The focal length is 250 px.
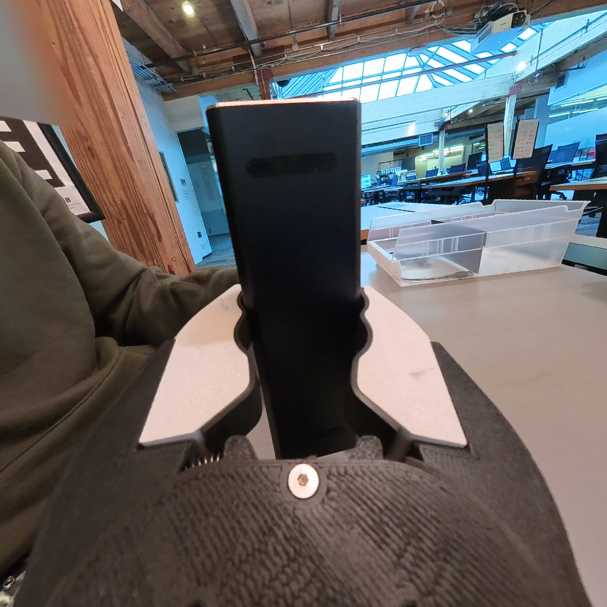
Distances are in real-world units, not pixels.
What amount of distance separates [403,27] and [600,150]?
130.02 inches

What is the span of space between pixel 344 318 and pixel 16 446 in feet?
0.893

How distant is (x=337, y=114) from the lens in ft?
0.270

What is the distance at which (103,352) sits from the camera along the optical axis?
30.3cm

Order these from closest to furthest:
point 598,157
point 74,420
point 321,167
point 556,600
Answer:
point 556,600
point 321,167
point 74,420
point 598,157

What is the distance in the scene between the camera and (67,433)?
8.56 inches

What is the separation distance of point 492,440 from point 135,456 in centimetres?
8.3

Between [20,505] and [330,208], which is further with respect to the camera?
[20,505]

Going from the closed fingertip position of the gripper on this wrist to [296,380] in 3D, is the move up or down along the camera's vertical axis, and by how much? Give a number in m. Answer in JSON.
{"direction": "down", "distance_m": 0.043}

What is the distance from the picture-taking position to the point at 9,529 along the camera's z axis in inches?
7.01

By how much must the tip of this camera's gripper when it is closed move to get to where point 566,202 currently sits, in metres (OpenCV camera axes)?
(0.420, -0.154, 0.263)

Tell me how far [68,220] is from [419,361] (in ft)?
1.405

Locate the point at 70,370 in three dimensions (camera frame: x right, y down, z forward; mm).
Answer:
(-226, 65, 246)

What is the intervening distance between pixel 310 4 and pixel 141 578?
557.8cm

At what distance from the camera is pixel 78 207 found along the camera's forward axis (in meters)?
0.633

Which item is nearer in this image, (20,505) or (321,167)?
(321,167)

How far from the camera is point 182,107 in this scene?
459.8 centimetres

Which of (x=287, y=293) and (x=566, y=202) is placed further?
(x=566, y=202)

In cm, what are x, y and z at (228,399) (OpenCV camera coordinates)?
(-2.1, 2.6, 7.0)

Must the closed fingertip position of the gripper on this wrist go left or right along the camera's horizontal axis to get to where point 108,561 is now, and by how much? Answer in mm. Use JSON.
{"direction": "left", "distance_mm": 31}

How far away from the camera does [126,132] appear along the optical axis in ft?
2.354

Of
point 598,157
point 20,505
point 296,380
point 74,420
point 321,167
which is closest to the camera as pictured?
point 321,167

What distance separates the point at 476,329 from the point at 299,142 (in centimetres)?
30.7

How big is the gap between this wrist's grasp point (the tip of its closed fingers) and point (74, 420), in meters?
0.243

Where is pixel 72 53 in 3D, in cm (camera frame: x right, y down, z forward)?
(-57.5, -62.4, 63.5)

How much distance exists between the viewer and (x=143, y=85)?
3961 mm

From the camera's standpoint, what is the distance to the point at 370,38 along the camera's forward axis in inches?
158.58
